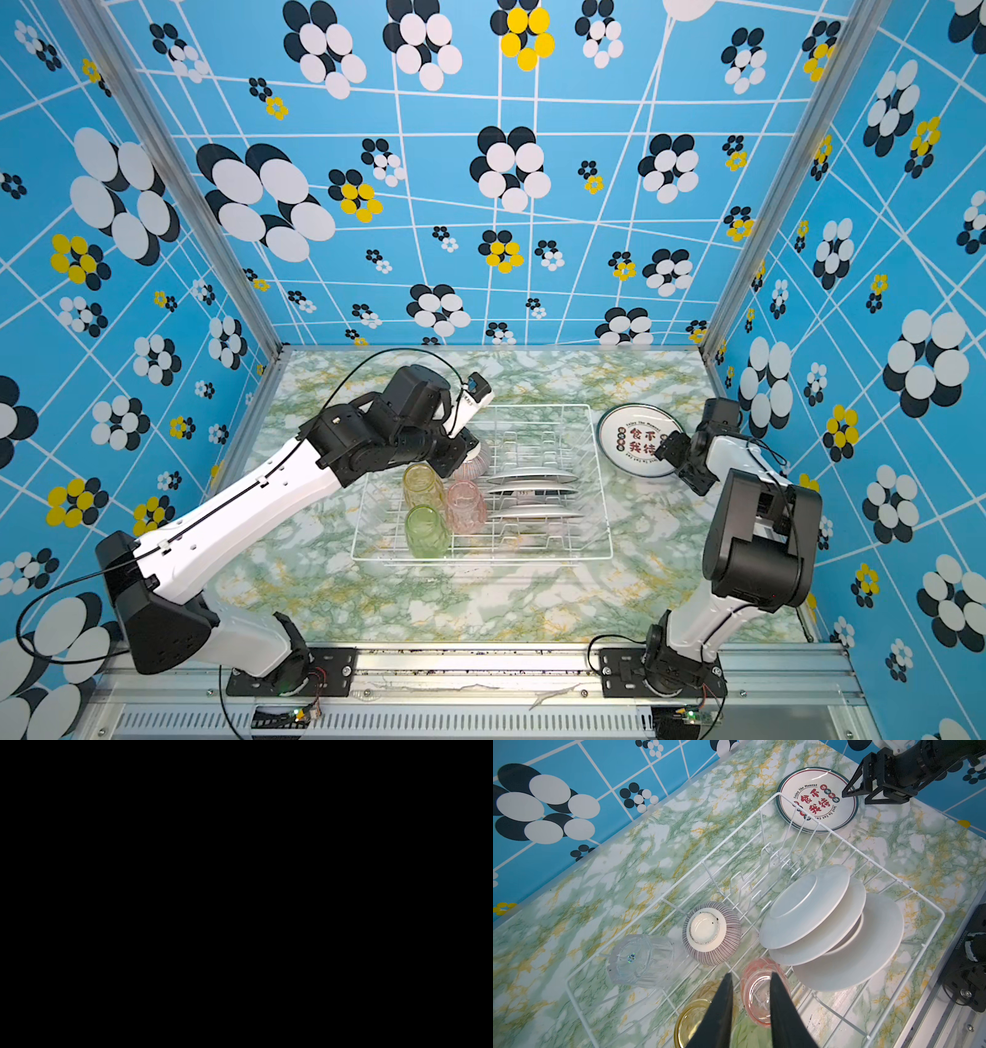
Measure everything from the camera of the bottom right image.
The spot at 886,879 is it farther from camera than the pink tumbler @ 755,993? Yes
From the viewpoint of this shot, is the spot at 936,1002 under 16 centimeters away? No
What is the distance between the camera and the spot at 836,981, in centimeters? 21.3 centimeters
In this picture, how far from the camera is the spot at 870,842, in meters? 0.429 meters
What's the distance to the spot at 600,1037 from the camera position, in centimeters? 31.1 centimeters
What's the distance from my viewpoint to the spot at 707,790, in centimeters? 50.0 centimeters
